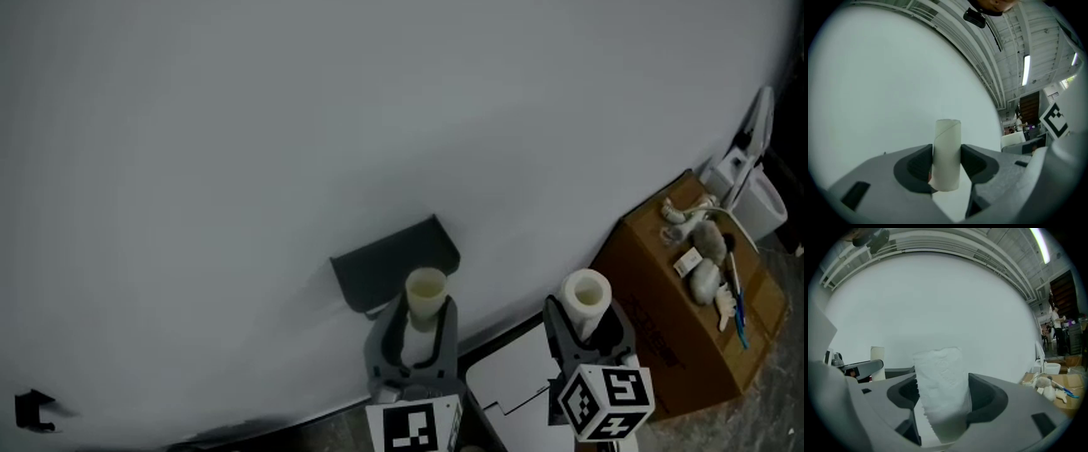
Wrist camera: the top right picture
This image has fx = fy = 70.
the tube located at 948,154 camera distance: 97 mm.
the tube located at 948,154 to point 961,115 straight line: 292 mm.
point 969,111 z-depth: 461 mm.
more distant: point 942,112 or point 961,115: Point 961,115.
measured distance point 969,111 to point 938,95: 268 mm.
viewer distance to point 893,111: 157 mm.
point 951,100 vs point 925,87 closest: Point 925,87.
